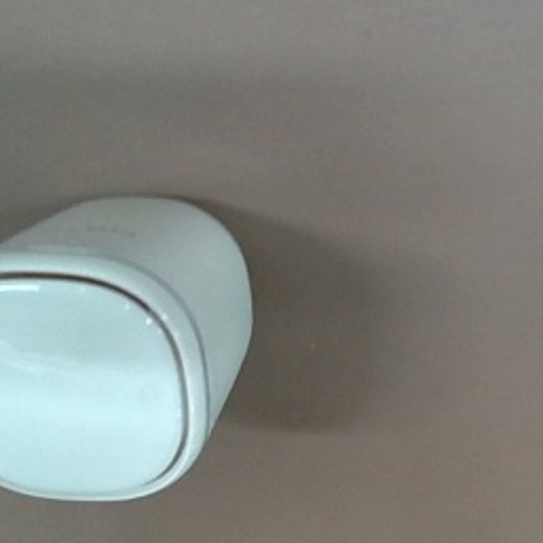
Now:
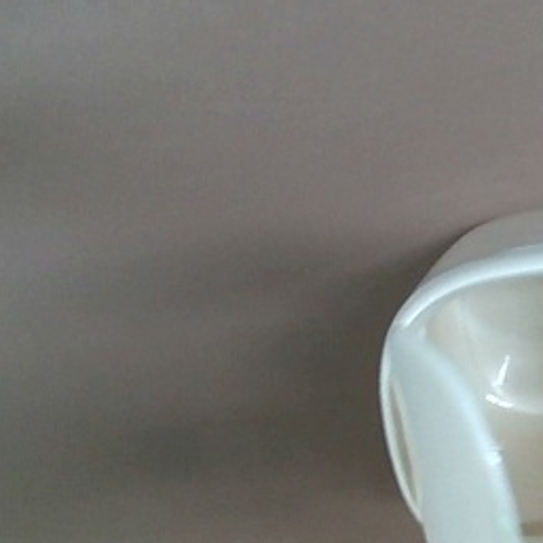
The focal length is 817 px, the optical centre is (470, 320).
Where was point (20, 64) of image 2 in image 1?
out of view
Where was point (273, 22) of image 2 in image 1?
out of view
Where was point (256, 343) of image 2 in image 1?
out of view
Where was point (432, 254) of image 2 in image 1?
[51, 213]
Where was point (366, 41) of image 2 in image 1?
out of view
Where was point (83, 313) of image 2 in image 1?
out of view
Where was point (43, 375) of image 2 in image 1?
out of view
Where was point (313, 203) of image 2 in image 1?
out of view
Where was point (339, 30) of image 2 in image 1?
out of view
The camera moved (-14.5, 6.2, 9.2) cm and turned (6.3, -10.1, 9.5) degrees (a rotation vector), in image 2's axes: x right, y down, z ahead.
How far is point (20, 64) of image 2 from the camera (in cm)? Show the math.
In image 1: out of view, so can't triangulate
Estimated depth ≈ 42.7 cm
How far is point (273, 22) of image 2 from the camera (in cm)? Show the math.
In image 1: out of view, so can't triangulate
Estimated depth ≈ 40.6 cm
